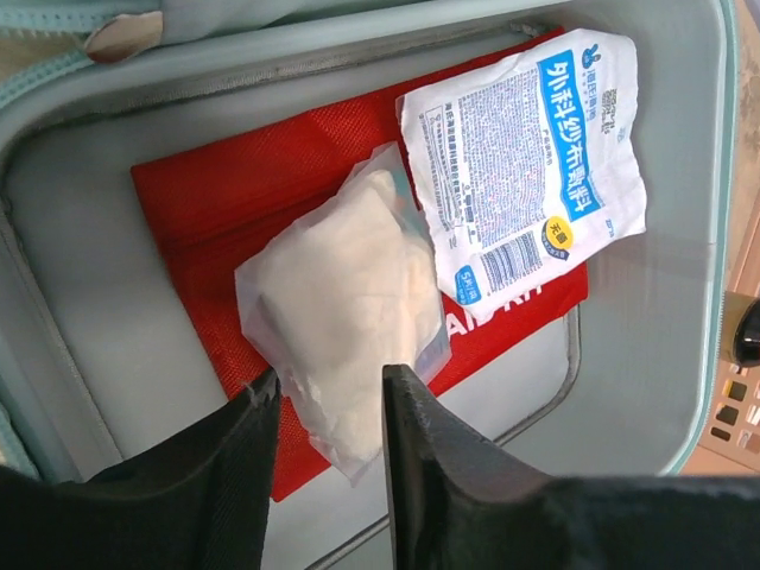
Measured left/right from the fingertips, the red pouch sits 2.5 cm to the left.
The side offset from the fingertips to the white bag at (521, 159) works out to 6.6 cm to the right.
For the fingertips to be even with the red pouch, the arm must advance 5.9 cm.
